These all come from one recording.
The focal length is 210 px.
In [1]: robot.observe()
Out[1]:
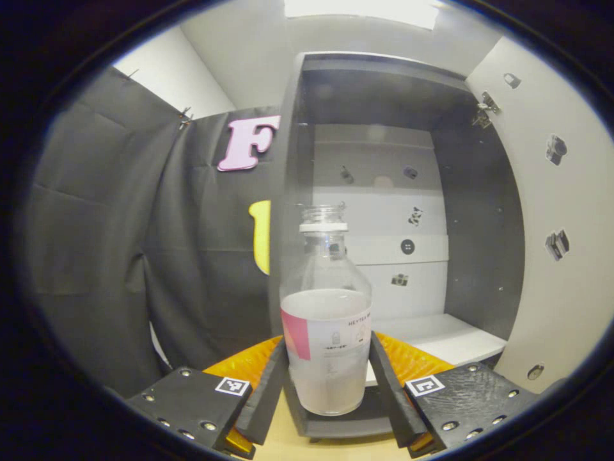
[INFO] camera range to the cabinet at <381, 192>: 526 millimeters.
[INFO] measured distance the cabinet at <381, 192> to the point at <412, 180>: 107 millimeters.
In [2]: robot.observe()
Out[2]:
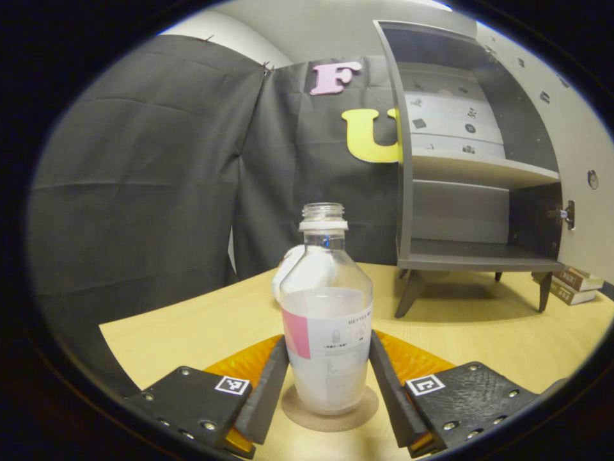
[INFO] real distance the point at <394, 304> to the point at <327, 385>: 366 millimeters.
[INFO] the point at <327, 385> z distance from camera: 98 millimeters.
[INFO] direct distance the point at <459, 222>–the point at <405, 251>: 346 millimeters.
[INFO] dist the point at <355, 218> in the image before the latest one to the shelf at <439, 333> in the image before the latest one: 389 millimeters.
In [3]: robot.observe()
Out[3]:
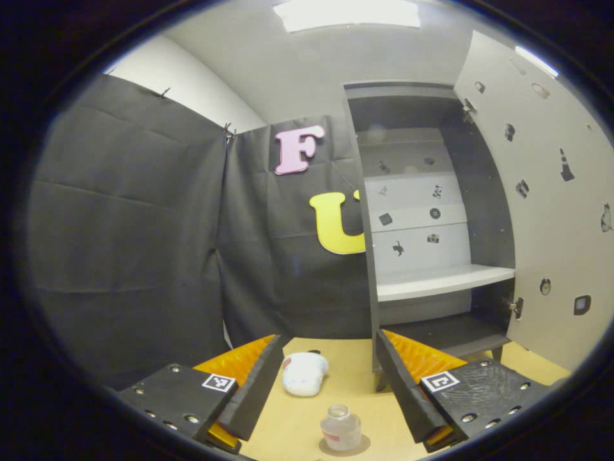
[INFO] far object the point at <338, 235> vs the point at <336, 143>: The point at <336, 143>.
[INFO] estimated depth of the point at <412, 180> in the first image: 518 millimeters.
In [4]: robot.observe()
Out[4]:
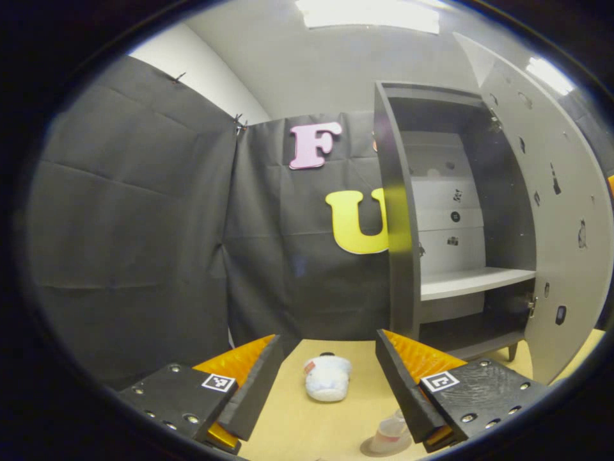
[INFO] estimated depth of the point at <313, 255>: 881 millimeters.
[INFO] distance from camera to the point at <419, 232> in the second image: 536 millimeters.
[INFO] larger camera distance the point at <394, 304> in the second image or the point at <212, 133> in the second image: The point at <212, 133> in the second image.
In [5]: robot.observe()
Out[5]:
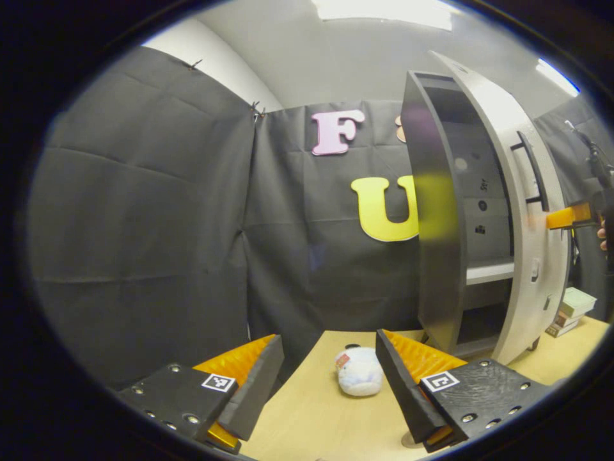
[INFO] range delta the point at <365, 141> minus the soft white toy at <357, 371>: 550 millimeters.
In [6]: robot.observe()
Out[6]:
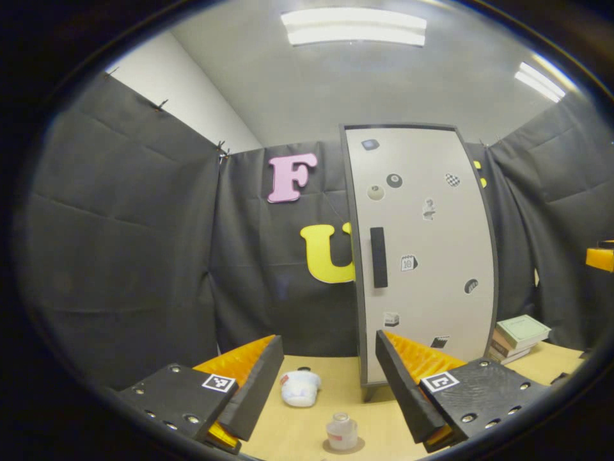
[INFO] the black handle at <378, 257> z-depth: 454 millimeters.
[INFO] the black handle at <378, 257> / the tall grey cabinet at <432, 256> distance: 147 millimeters.
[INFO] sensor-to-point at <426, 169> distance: 495 millimeters.
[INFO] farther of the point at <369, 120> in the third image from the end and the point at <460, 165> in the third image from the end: The point at <369, 120> in the third image from the end.
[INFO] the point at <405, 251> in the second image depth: 305 millimeters.
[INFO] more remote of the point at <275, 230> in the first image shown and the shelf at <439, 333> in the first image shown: The shelf at <439, 333> in the first image shown.
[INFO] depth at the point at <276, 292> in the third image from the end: 895 millimeters.
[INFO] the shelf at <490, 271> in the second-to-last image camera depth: 331 millimeters.
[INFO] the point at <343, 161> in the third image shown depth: 989 millimeters.
